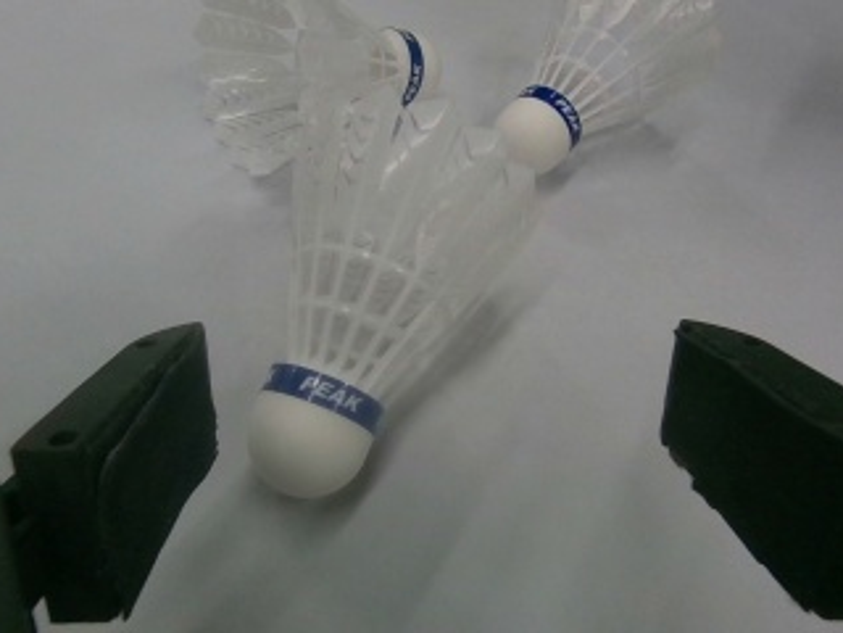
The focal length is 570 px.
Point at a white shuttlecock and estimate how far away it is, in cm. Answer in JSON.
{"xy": [414, 212], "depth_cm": 12.0}
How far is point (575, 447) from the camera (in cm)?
14.4
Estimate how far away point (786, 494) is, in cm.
7.2
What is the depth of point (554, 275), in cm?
17.7
